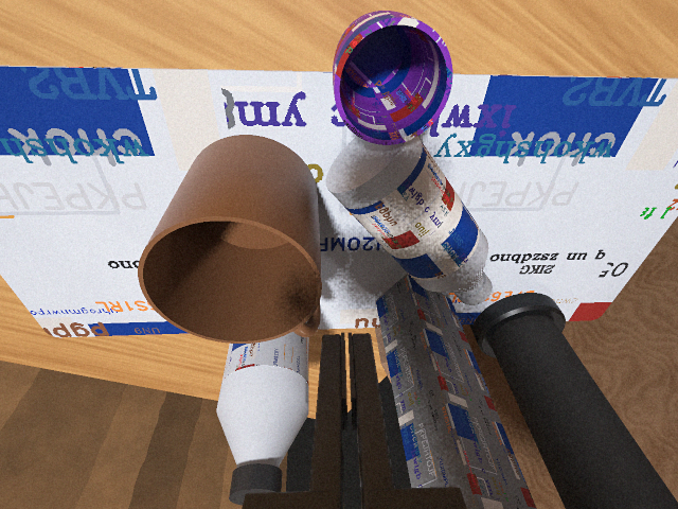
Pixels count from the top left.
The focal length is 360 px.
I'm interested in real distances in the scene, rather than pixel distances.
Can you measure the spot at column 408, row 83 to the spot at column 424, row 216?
77 mm

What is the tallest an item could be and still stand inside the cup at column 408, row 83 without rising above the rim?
67 mm

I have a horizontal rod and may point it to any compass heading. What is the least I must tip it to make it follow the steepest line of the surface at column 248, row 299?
90°

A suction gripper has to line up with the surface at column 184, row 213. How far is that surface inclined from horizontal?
90°

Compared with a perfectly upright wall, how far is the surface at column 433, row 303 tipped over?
0°

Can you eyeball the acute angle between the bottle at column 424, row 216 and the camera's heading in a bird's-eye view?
34°

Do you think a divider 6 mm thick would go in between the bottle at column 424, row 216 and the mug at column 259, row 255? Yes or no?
yes

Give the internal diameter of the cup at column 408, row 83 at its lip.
49 mm

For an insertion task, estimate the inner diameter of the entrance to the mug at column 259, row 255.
92 mm

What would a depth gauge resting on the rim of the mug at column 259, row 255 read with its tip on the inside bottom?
92 mm

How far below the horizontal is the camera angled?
50°

